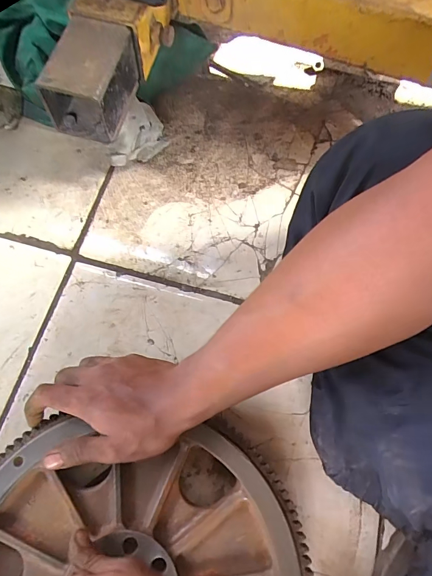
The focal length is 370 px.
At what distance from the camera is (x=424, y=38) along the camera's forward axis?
38.2 cm

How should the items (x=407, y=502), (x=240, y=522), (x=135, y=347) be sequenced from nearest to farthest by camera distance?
(x=407, y=502)
(x=240, y=522)
(x=135, y=347)

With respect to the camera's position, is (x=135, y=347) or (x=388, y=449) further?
(x=135, y=347)

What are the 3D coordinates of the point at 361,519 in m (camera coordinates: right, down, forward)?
(0.148, 0.234, 0.376)

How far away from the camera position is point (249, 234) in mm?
479

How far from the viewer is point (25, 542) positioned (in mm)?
325

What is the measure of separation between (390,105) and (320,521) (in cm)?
56.4

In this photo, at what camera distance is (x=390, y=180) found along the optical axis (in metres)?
0.206

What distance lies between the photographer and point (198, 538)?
1.085ft

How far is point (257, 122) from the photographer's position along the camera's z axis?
0.530m

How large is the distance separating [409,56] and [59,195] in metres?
0.438

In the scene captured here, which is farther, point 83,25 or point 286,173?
point 286,173

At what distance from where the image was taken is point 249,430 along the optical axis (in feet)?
1.301

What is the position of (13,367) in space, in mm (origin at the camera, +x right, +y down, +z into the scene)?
(-223, 87, 409)

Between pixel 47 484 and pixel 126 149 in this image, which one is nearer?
pixel 47 484

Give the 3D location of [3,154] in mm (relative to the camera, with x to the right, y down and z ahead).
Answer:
(-279, -175, 489)

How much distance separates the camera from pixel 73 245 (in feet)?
1.524

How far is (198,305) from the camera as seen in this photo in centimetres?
44.2

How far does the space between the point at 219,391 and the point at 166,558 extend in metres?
0.162

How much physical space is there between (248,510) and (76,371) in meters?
0.208

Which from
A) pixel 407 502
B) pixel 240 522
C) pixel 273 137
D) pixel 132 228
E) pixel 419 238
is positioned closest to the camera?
pixel 419 238

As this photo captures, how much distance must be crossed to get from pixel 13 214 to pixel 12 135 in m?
0.118

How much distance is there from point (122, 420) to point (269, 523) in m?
0.162
